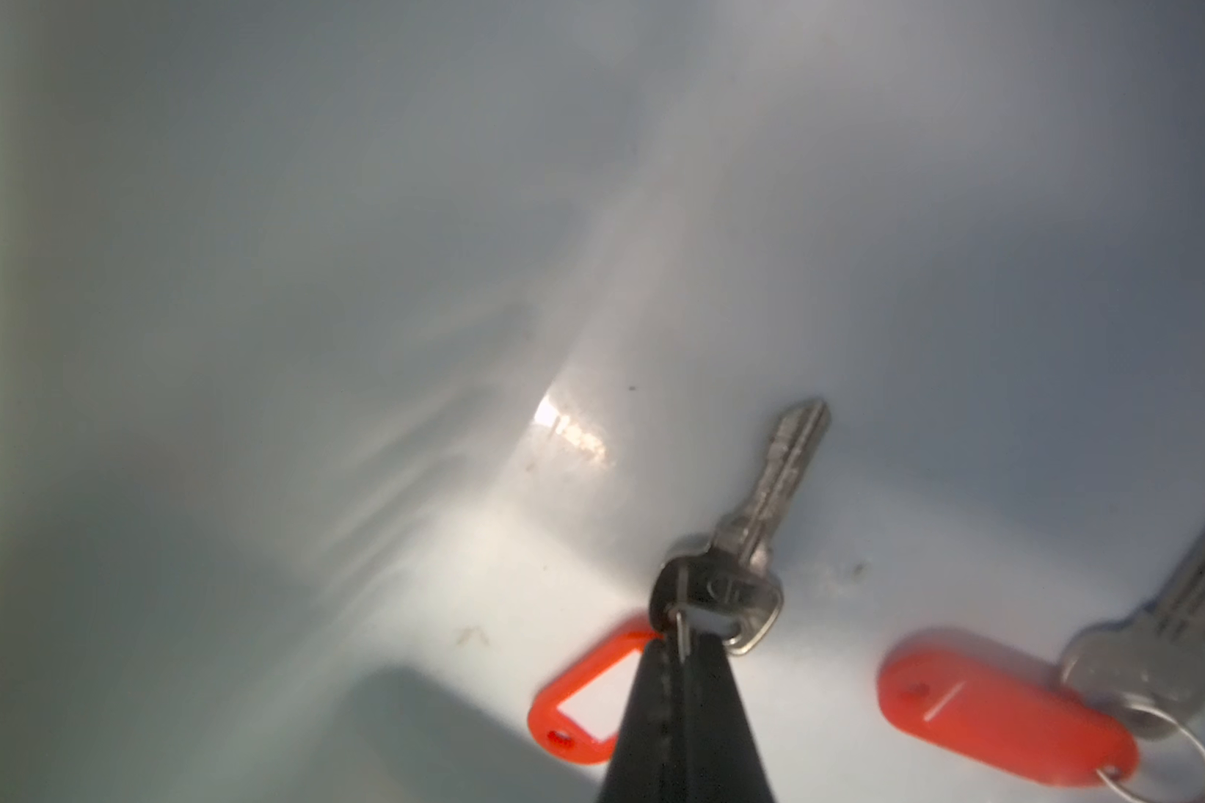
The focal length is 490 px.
Measure the red-tagged key at (948, 698) for me, longest side.
A. 4.8 cm
B. 10.4 cm
A. 4.8 cm
At what distance from the camera does the red-tagged key at (948, 698) appear?
A. 4.2 cm
B. 9.1 cm
B. 9.1 cm
